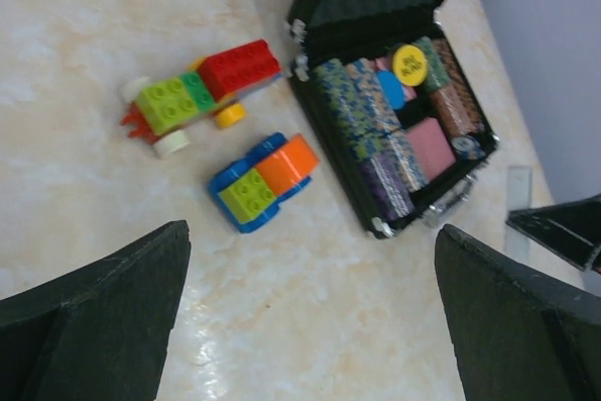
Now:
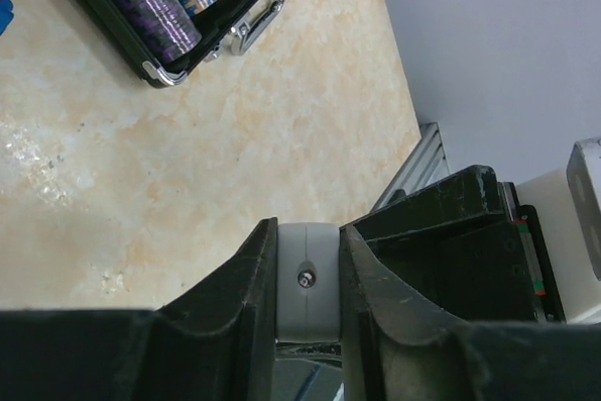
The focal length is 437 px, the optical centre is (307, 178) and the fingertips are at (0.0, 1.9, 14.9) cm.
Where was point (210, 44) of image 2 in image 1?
[418, 213]
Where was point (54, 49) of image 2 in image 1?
[320, 204]
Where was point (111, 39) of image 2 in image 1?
[353, 203]
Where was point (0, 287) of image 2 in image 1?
[262, 353]
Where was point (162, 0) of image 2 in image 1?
[393, 179]
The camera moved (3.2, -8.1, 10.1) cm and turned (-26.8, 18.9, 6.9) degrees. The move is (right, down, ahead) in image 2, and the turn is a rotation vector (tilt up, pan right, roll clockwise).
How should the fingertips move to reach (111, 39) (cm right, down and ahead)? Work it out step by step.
Same point in image 1: (353, 203)
Lens distortion: small
With the camera's turn undone = (353, 203) rotated by (26.8, -18.9, -6.9) degrees = (191, -13)
Disparity in x = 191 - 111 = 80 px
Pixels from centre = 191 - 307 = -116 px
Depth = (focal length · move right - pixels from centre · move ahead) / disparity = (437 · 3.2 - (-116) · 10.1) / 80 = (1398.4 - (-1171.6)) / 80 = 2570 / 80 = 32.1 cm
Right of the camera ≈ -14.6 cm
Down from the camera ≈ -10.3 cm
Offset = (right, down, depth) - fingertips = (-14.6, -10.3, 32.1) - (0.0, 1.9, 14.9) = (-14.6, -12.2, 17.2) cm
If I closed now, would that point be between the fingertips? no
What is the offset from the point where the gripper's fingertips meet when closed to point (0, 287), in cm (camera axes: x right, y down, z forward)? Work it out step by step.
Same point in image 1: (262, 353)
Lens distortion: small
With the camera's turn undone = (262, 353) rotated by (26.8, -18.9, -6.9) degrees = (123, 157)
Disparity in y = 157 - 287 = -130 px
Pixels from centre = 157 - 178 = -21 px
Depth = (focal length · move down - pixels from centre · move ahead) / disparity = (437 · (-8.1) - (-21) · 10.1) / (-130) = (-3539.7 - (-212.1)) / (-130) = -3327.6 / (-130) = 25.6 cm
Right of the camera ≈ -18.3 cm
Down from the camera ≈ 6.4 cm
Offset = (right, down, depth) - fingertips = (-18.3, 6.4, 25.6) - (0.0, 1.9, 14.9) = (-18.3, 4.5, 10.7) cm
If I closed now, would that point be between the fingertips? no
